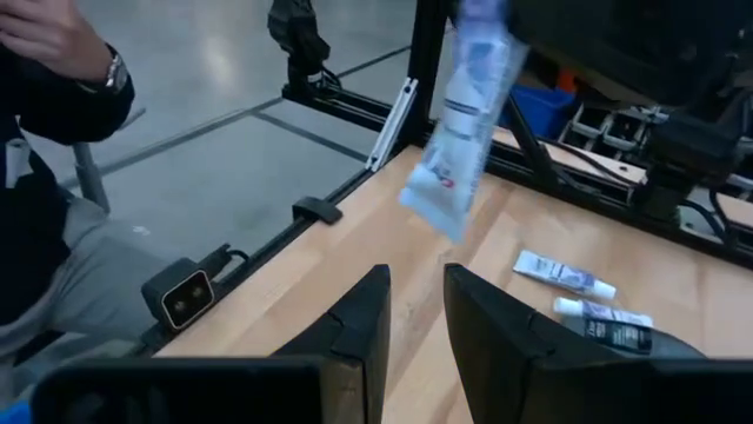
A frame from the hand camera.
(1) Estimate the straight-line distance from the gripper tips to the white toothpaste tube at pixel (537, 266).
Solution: 14.5 in
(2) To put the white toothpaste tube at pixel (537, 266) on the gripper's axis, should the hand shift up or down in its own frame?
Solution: down
